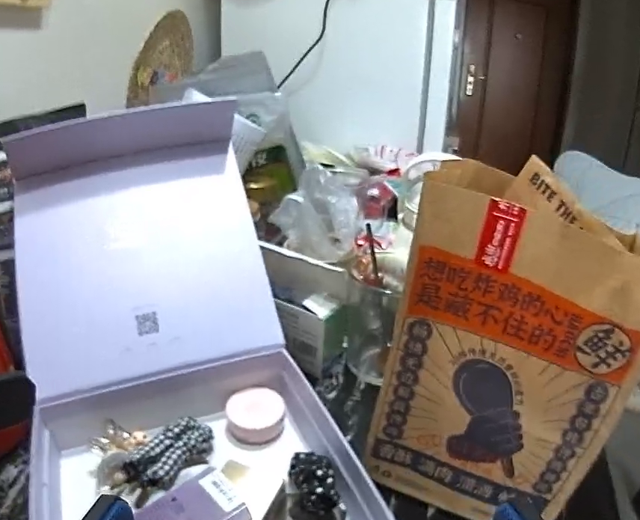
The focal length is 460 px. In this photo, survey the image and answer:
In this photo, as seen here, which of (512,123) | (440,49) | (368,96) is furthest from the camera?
(512,123)

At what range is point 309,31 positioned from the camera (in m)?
0.914

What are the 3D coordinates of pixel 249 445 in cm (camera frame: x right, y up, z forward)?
(-5.9, -15.1, 35.3)

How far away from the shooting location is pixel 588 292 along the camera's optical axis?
207 millimetres

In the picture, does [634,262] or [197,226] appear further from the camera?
[197,226]

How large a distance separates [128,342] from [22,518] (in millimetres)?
175

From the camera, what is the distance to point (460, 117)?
3602 millimetres

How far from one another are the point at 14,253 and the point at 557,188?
422 mm

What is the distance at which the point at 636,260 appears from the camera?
0.189 meters

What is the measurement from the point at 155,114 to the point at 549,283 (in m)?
0.355

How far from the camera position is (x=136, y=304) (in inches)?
14.37

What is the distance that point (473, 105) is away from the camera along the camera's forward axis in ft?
11.564

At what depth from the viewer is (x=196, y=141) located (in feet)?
1.461

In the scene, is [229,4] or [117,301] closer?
[117,301]

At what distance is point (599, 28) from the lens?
2.645 metres

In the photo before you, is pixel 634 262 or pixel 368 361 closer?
pixel 634 262

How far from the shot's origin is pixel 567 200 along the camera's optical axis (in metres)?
0.232

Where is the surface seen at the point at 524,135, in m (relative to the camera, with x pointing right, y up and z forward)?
(1.662, 1.110, 3.480)

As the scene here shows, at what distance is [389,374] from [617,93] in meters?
3.230

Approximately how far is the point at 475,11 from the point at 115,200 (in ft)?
12.097

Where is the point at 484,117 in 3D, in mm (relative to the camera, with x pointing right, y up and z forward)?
(1333, 1235, 3533)

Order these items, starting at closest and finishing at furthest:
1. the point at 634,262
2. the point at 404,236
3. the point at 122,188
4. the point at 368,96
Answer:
the point at 634,262
the point at 122,188
the point at 404,236
the point at 368,96

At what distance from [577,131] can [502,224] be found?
3573 mm
